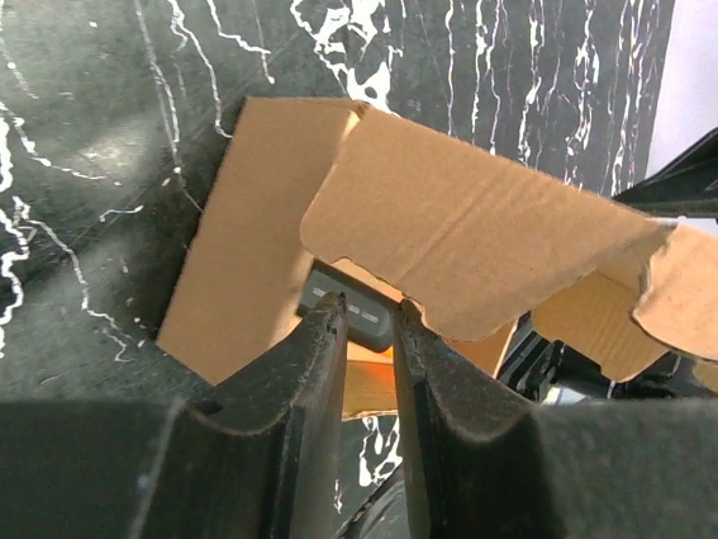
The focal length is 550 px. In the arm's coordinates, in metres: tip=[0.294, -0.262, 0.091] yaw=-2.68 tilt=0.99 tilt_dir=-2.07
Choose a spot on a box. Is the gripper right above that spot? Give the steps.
Box: pixel (351, 189)
Going straight down, the gripper lands at: (292, 275)
Error right in the picture ≈ 0.010 m
Error up in the picture ≈ 0.027 m
Picture right, in the arm's axes = (cos(yaw), sin(yaw)) = (cos(-2.68), sin(-2.68)) = (-0.895, -0.445)
Picture up, in the arm's axes = (-sin(yaw), cos(yaw)) = (0.445, -0.895)
Move = error right × picture right + error up × picture up = 0.010 × (-0.895, -0.445) + 0.027 × (0.445, -0.895) = (0.003, -0.029) m
Target = tip + move = (0.294, -0.262) + (0.003, -0.029) = (0.297, -0.291) m
Length of the move = √(0.003² + (-0.029)²) = 0.029 m
Lined up (within 0.02 m)? 0.029 ≥ 0.02, so no
